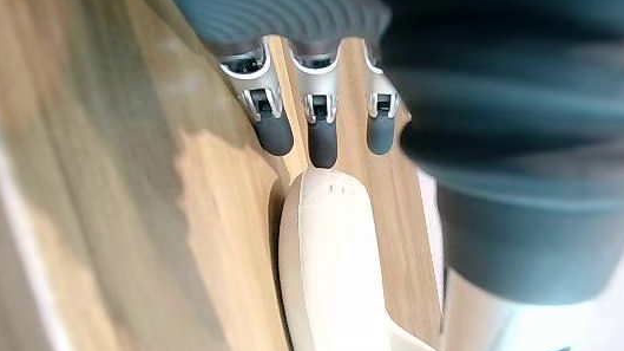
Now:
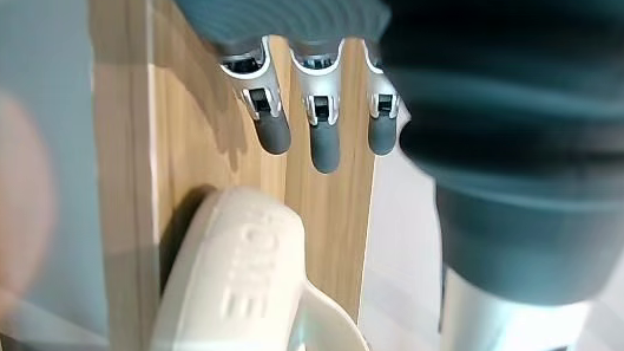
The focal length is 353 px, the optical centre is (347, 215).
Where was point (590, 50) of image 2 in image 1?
on the gripper
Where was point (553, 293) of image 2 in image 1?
on the gripper
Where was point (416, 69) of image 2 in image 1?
on the gripper
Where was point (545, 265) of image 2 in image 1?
on the gripper
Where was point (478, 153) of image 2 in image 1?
on the gripper
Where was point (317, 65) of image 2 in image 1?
on the gripper
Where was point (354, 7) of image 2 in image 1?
on the gripper
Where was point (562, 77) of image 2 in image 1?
on the gripper
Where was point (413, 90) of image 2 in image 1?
on the gripper
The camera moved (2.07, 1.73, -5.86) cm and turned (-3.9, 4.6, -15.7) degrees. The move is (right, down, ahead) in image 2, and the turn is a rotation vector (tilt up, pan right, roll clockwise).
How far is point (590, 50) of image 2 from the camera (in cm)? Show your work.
Match in image 1: it moves with the camera, so can't triangulate
Estimated depth ≈ 3.9 cm
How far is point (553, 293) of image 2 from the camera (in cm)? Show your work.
Match in image 1: it moves with the camera, so can't triangulate
Estimated depth ≈ 5.4 cm
